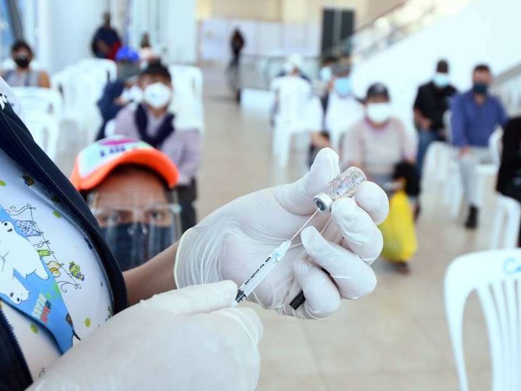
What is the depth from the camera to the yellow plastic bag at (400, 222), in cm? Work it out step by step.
Edges: (396, 190), (402, 262)
Real span across the view ≈ 39.4 cm
Apparent span = sqrt((402 - 396)^2 + (262 - 190)^2) = 72 px
Focal length ≈ 600 px
Depth = focal length * real span / apparent span = 600 * 39.4 / 72 = 328.3 cm
